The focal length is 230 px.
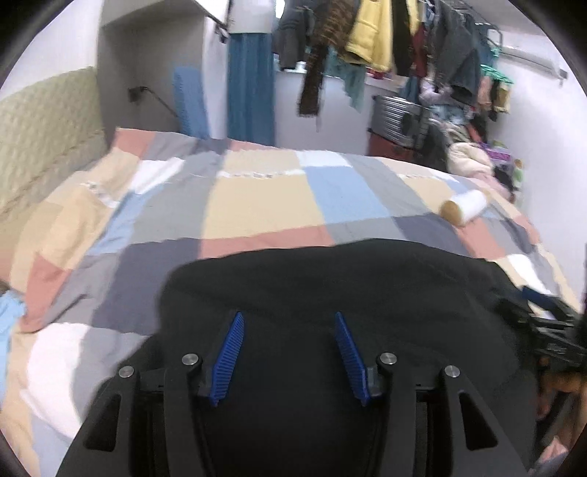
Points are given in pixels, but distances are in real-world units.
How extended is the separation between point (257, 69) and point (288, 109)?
0.498 meters

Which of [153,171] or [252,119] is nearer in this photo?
[153,171]

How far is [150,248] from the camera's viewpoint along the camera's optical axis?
34.8 centimetres

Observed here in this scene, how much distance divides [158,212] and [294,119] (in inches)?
73.77

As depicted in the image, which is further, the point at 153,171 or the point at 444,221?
the point at 153,171

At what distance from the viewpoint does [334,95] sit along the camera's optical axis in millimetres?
1673

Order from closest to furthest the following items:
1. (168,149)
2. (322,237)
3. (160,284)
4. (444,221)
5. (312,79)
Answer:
(160,284) < (322,237) < (444,221) < (168,149) < (312,79)

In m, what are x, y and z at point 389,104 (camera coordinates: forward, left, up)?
(1.480, -0.863, 1.310)

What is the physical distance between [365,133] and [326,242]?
2.115 meters

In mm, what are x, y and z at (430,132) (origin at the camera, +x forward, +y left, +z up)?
(1401, -1175, 1030)

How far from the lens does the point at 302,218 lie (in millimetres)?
443

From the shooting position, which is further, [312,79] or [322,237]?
[312,79]

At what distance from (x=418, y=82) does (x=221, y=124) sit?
6.079 feet

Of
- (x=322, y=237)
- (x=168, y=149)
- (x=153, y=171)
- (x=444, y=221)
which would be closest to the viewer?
(x=322, y=237)

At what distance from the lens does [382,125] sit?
167.5cm

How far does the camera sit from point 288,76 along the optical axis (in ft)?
4.935

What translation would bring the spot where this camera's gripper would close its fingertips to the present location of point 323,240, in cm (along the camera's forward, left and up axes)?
(27.1, -6.0, 6.2)

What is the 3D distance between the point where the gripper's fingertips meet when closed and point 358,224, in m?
0.355

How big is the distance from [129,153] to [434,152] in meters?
2.038

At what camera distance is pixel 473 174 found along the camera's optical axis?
1.214 meters

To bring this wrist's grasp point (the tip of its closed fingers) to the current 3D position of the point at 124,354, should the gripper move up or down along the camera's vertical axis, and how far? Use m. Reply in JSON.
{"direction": "down", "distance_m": 0.090}

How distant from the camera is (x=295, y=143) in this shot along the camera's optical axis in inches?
79.47

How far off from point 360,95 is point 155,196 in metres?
1.527

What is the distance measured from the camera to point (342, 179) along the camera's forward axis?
0.581 m

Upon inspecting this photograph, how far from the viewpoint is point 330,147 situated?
2.073 m

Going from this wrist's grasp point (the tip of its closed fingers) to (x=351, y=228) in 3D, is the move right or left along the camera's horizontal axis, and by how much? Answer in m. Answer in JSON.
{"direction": "right", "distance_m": 0.121}

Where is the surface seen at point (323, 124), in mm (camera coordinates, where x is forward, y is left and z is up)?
(1893, -322, 1263)
